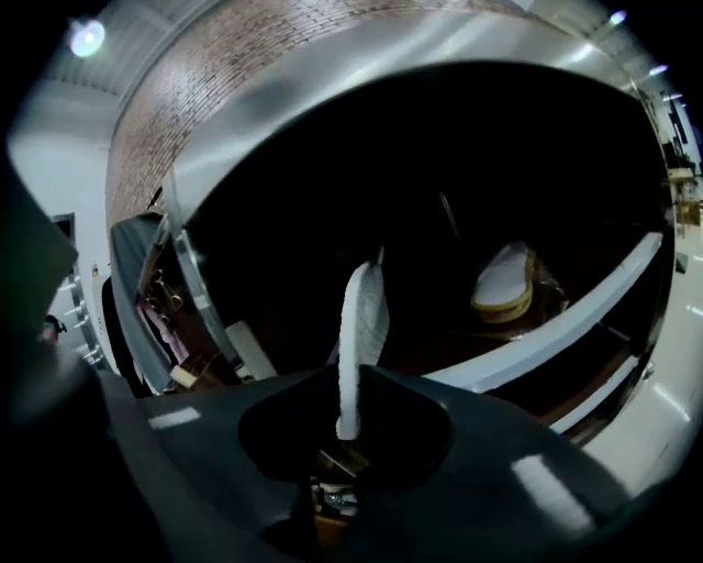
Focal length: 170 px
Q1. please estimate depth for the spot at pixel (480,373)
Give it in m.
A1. 0.117 m

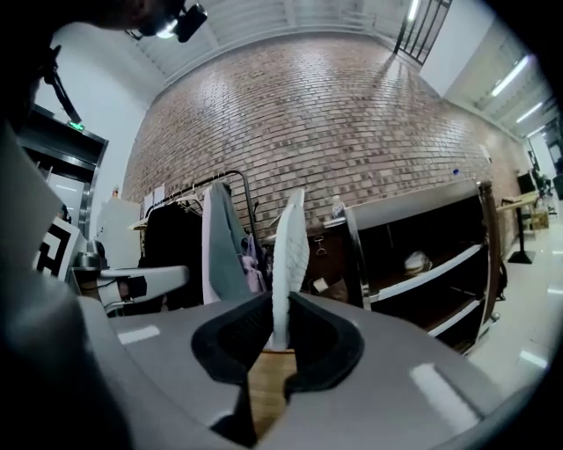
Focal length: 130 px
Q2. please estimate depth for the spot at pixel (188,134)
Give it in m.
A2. 1.178 m

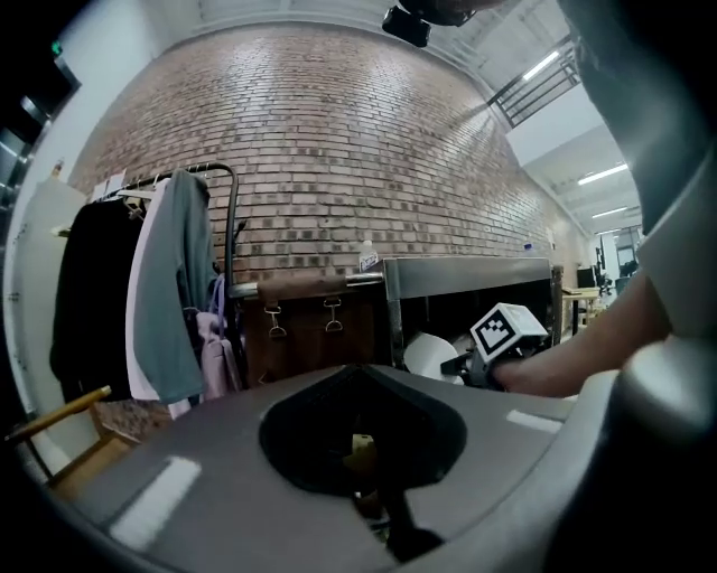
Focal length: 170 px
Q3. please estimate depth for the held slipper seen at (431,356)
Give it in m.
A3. 0.334 m

